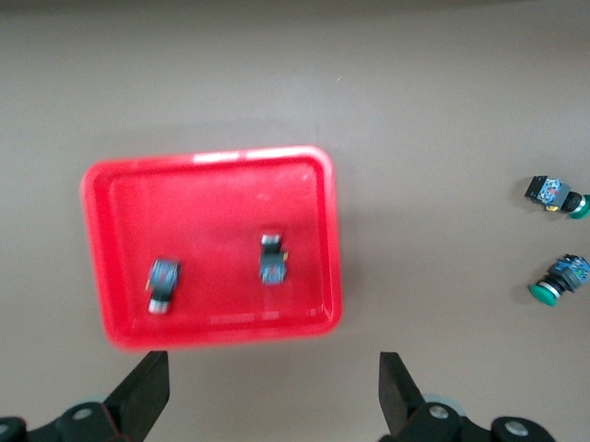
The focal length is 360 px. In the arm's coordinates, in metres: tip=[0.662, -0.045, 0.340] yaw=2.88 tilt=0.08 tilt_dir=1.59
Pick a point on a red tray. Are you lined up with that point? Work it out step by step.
Red tray: at (221, 213)
Where the gripper would land: (284, 227)
Gap right in the image: about -0.089 m
Gap up in the image: about 0.022 m
Image right, in the arm's axes = (cos(yaw), sin(yaw)) = (cos(2.88), sin(2.88)) = (-0.966, 0.259)
Image up, in the arm's axes = (-sin(yaw), cos(yaw)) = (-0.259, -0.966)
Move = gap right * image right + gap up * image up = -0.089 * (-0.966, 0.259) + 0.022 * (-0.259, -0.966) = (0.080, -0.044) m
Target = tip + move = (0.662, -0.045) + (0.080, -0.044) = (0.742, -0.089) m
Distance to move = sqrt(0.080^2 + (-0.044)^2) = 0.091 m
Lined up (within 0.02 m)? 0.091 >= 0.02, so no
